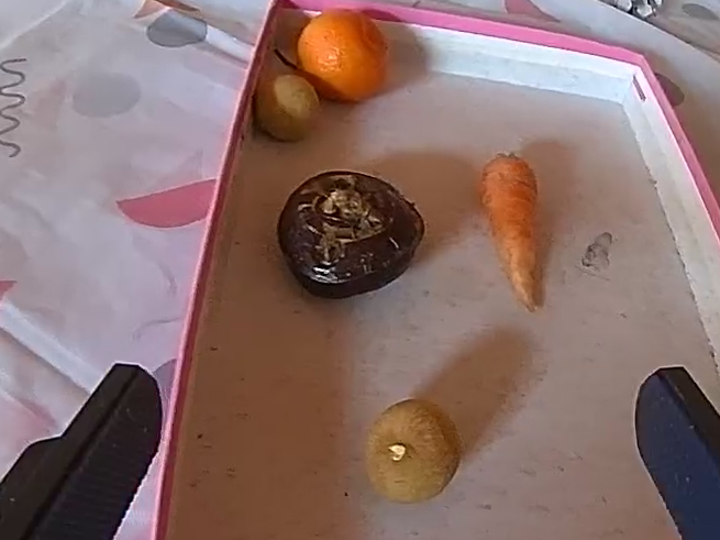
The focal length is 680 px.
<question>What's the minimum gripper opening that fits around the small tan fruit @ [411, 448]? Use millimetres. A rough figure will do.</question>
<answer>25 mm</answer>
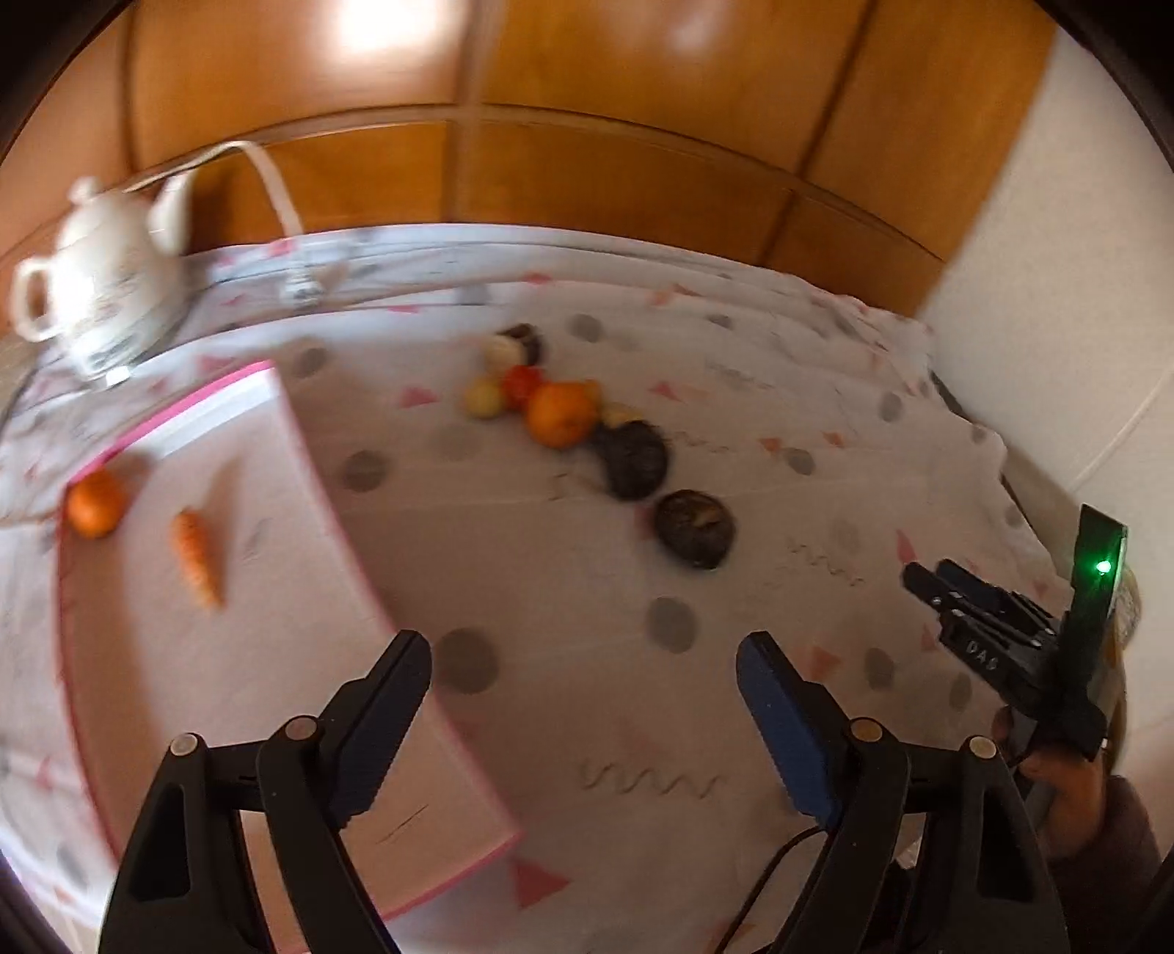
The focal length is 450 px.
<question>What's the minimum gripper opening that fits around the orange @ [560, 412]? Use millimetres. A rough figure will do.</question>
<answer>42 mm</answer>
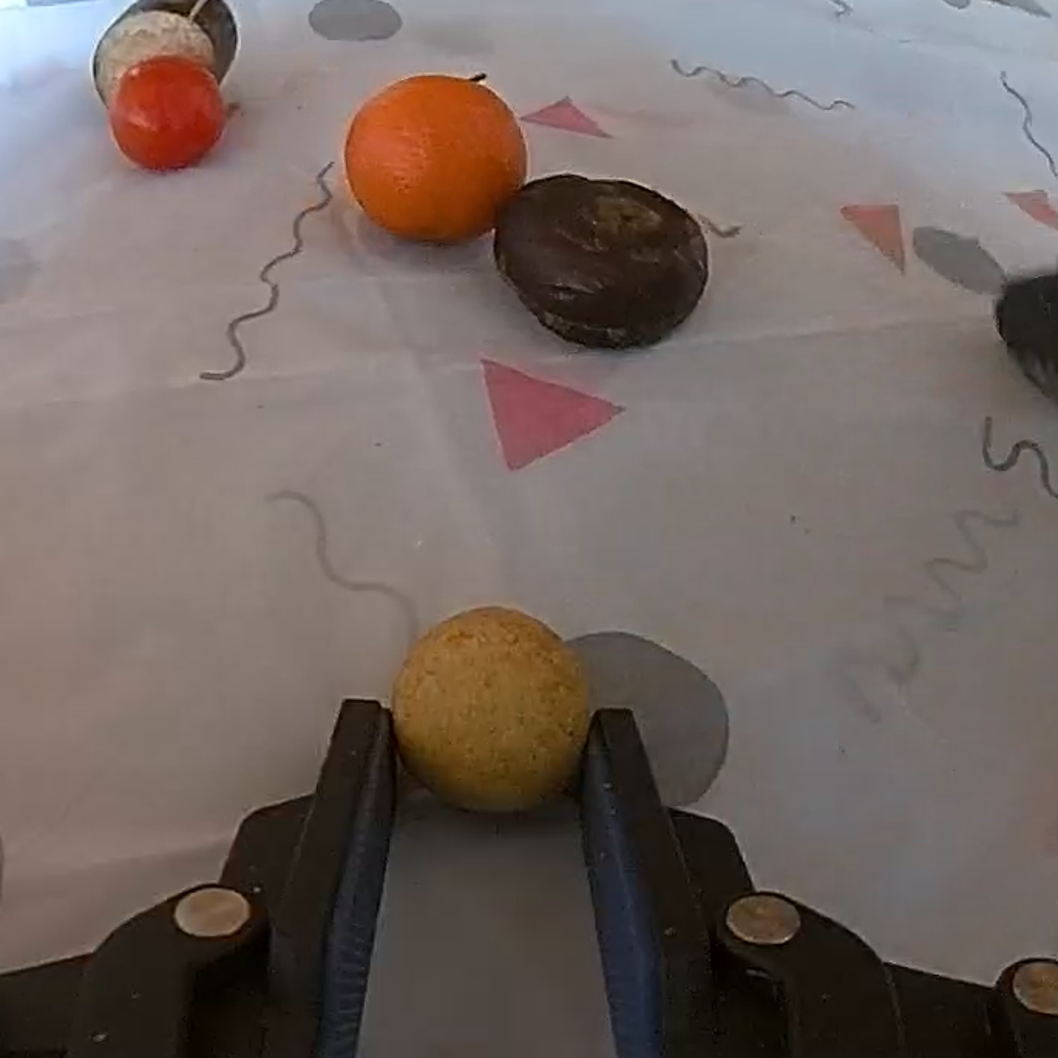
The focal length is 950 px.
<question>What's the minimum gripper opening that fits around the large orange @ [431, 152]? Use millimetres. A rough figure will do.</question>
<answer>39 mm</answer>
